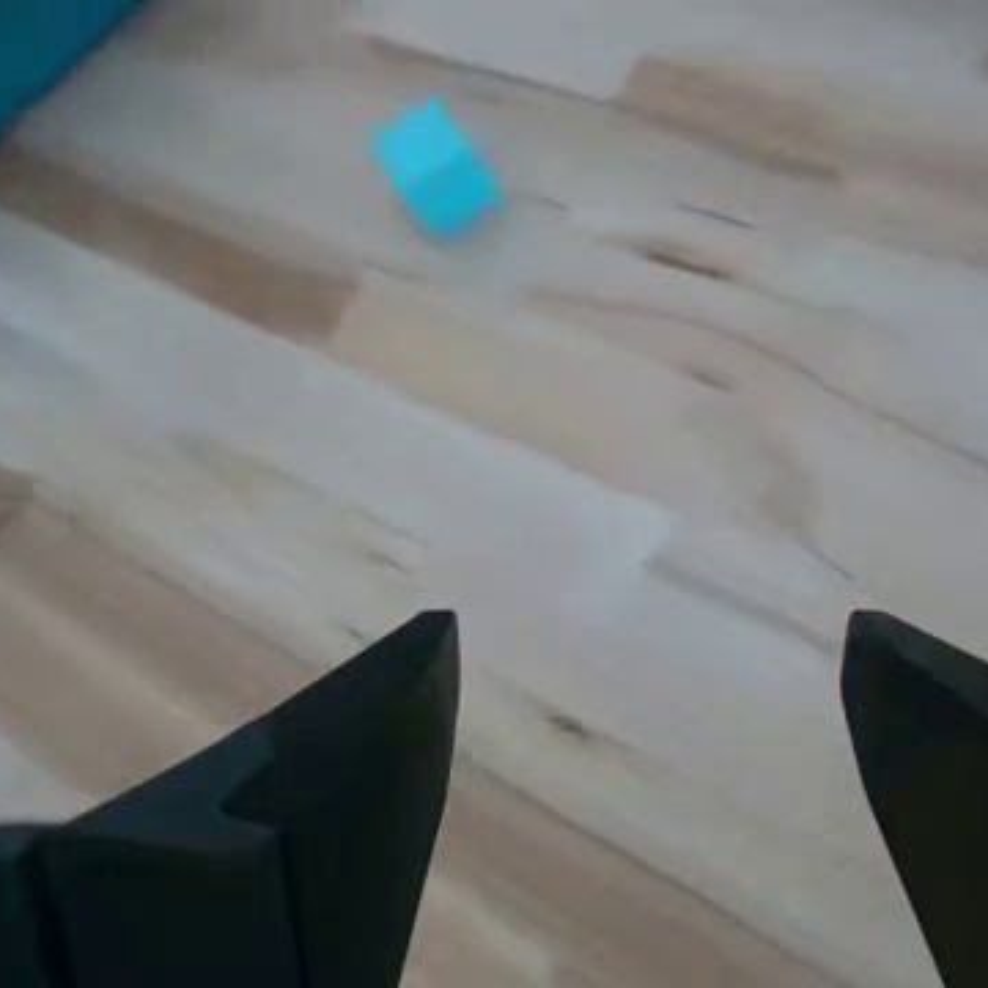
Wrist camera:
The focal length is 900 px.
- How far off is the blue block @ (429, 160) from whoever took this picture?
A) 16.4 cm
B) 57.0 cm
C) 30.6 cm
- C) 30.6 cm
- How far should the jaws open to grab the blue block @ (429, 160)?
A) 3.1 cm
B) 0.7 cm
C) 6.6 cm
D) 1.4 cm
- A) 3.1 cm
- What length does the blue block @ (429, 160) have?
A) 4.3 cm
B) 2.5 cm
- A) 4.3 cm
